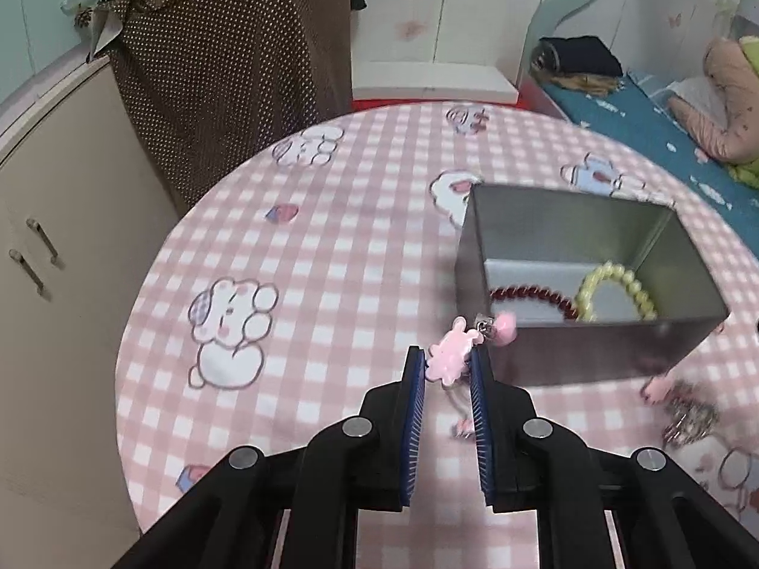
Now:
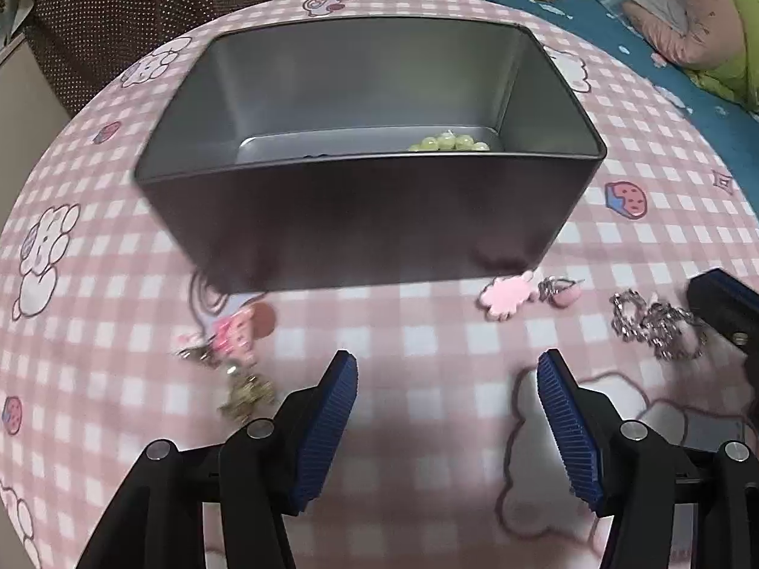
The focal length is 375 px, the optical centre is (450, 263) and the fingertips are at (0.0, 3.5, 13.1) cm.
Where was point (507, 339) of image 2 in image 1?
[658, 415]
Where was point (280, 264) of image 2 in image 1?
[520, 369]
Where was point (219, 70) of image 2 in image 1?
[474, 213]
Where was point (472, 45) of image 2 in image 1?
[635, 217]
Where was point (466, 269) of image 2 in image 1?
[633, 373]
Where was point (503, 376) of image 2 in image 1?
[658, 438]
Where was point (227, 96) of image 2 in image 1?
[481, 232]
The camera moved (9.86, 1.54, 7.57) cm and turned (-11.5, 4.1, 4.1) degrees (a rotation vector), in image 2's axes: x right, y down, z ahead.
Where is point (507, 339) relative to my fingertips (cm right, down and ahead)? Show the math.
In image 1: (658, 415)
Lens distortion: too large to triangulate
Depth by eye ≈ 14.3 cm
Right of the camera = (x − centre x) × depth / focal length = (507 − 450) × 14.3 / 375 = 2.2 cm
Down from the camera = (y − centre y) × depth / focal length = (339 − 263) × 14.3 / 375 = 2.9 cm
From the fingertips = (right, down, depth) − fingertips = (2.2, 2.9, 14.3) − (0.0, 3.5, 13.1) = (2.2, -0.6, 1.2) cm
Between the fingers? maybe
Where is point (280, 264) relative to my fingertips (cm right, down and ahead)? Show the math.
In image 1: (520, 369)
Lens distortion: too large to triangulate
Depth by eye ≈ 12.8 cm
Right of the camera ≈ -6.3 cm
Down from the camera ≈ 0.0 cm
From the fingertips = (right, down, depth) − fingertips = (-6.3, 0.0, 12.8) − (0.0, 3.5, 13.1) = (-6.3, -3.5, -0.3) cm
Between the fingers? no
